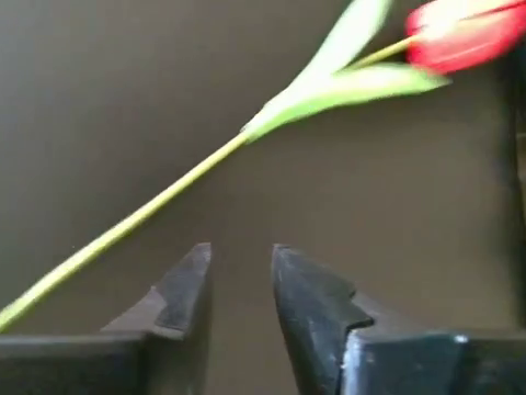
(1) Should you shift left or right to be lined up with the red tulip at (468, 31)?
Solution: For alignment with the red tulip at (468, 31), the direction of travel is right.
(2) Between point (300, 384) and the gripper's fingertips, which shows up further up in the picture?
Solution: In the picture, the gripper's fingertips appear further up.
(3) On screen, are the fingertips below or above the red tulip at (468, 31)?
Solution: In the shot, the fingertips are below the red tulip at (468, 31).
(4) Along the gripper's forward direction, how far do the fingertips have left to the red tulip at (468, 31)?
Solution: Depth-wise, along the approach, the red tulip at (468, 31) lies in front of the fingers by 0.083 metres.
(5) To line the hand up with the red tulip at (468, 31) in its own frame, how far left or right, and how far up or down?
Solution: In the gripper frame, pointing the fingers straight at the red tulip at (468, 31) calls for a shift of 0.105 metres right and 0.070 metres up.
